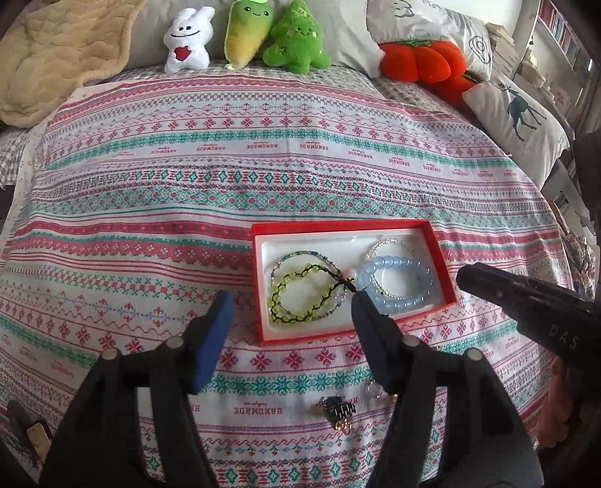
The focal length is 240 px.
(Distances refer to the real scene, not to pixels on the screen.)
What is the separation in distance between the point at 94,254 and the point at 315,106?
1.199 feet

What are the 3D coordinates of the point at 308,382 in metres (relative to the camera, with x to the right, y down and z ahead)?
(0.008, 0.120, 0.178)

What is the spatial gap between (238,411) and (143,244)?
181 mm

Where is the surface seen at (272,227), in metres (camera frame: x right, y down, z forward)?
(-0.023, -0.013, 0.188)

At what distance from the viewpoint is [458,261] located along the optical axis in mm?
263

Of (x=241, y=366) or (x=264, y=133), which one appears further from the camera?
(x=264, y=133)

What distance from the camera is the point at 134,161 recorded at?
246 mm

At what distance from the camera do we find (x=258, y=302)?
15.7cm

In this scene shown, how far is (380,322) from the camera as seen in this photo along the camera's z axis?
89mm

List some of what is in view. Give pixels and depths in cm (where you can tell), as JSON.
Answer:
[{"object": "pale blue bead bracelet", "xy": [400, 287]}, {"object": "patterned cloth", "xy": [225, 180], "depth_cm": 24.9}, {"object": "red box", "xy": [259, 287], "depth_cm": 17.2}, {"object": "green-bead bracelet", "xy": [297, 298]}]

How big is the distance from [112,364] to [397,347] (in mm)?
101

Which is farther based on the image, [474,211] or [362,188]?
[474,211]

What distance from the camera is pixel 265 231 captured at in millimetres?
190

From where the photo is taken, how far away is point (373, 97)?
37.9 cm

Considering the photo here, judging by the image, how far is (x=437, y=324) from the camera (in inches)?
8.71

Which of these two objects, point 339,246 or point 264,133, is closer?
point 339,246

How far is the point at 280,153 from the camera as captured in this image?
0.289 m

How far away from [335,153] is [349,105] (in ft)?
0.404
